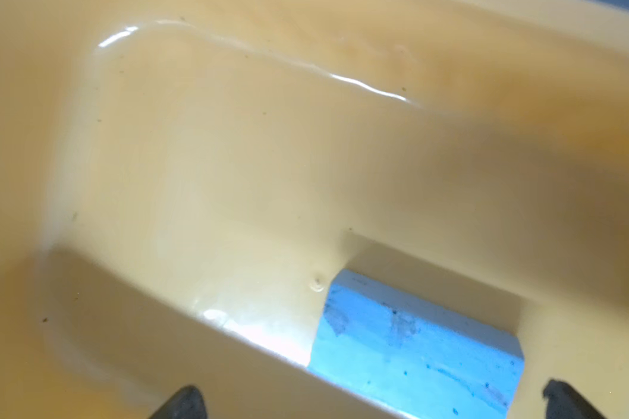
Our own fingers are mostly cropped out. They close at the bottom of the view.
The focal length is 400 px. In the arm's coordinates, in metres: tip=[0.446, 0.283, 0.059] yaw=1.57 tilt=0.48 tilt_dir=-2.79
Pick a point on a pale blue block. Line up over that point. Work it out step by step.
Pale blue block: pixel (399, 349)
Spot straight below the gripper: (390, 355)
Error right in the picture ≈ 0.003 m
Error up in the picture ≈ 0.002 m
Picture right, in the arm's axes = (cos(yaw), sin(yaw)) = (cos(1.57), sin(1.57)) = (0.001, 1.000)
Picture up, in the arm's axes = (-sin(yaw), cos(yaw)) = (-1.000, 0.001)
Move = error right * picture right + error up * picture up = 0.003 * (0.001, 1.000) + 0.002 * (-1.000, 0.001) = (-0.002, 0.003) m
Target = tip + move = (0.446, 0.283) + (-0.002, 0.003) = (0.444, 0.286) m
Length of the move = sqrt((-0.002)^2 + 0.003^2) = 0.004 m
Lined up to begin with (within 0.02 m)? 0.004 < 0.02, so yes
